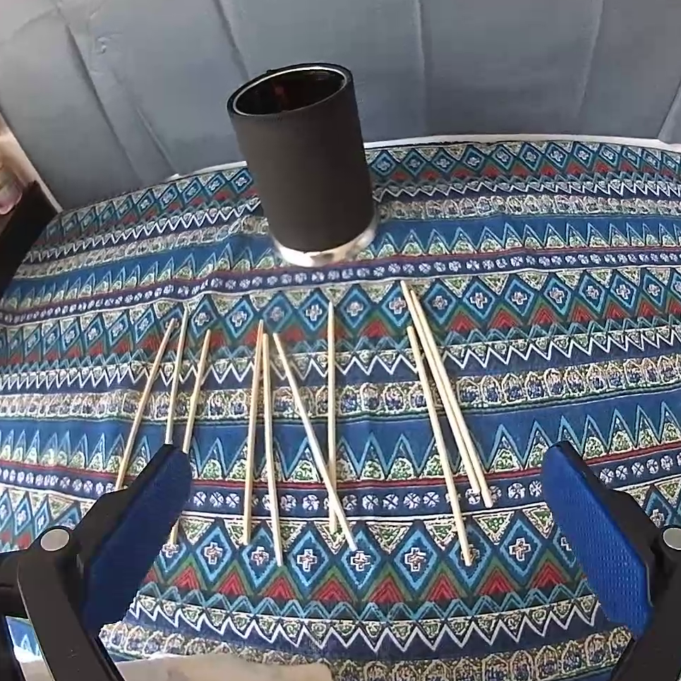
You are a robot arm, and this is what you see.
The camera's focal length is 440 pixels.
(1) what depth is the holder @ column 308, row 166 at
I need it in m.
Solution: 0.337 m
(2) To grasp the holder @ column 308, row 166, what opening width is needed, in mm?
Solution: 101 mm
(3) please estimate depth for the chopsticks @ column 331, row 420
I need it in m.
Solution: 0.324 m
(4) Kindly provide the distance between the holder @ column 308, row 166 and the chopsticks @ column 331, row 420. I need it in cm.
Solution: 20.3 cm
